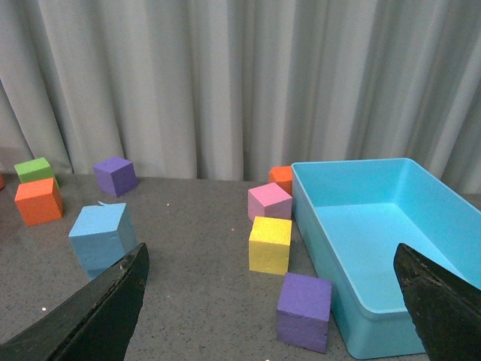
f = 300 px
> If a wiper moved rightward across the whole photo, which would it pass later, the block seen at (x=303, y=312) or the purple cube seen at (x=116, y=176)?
the block
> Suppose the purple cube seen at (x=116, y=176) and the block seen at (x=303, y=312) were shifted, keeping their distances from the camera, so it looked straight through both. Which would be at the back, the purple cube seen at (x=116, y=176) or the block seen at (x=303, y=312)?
the purple cube
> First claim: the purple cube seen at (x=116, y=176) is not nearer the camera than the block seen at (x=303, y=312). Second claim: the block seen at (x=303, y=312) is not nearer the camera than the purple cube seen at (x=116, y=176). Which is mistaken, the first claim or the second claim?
the second claim
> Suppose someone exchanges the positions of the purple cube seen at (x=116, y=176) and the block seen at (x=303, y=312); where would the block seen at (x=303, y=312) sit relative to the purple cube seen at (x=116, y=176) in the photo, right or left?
left
